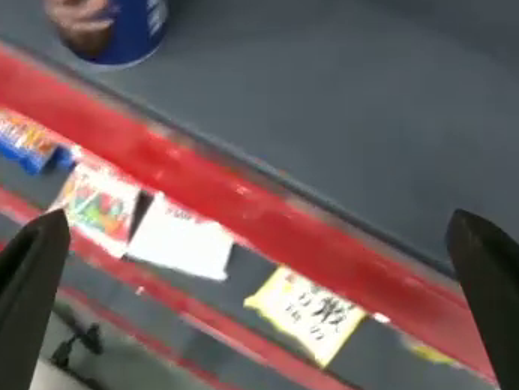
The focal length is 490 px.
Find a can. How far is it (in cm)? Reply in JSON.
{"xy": [107, 12], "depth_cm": 23.2}
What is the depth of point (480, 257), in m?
0.108
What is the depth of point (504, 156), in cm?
25.9
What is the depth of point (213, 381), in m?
1.050
